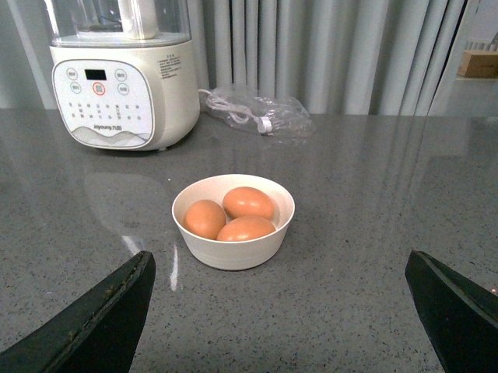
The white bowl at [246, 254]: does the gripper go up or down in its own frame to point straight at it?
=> Down
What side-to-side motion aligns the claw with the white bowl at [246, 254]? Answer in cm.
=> Left 1.1 cm
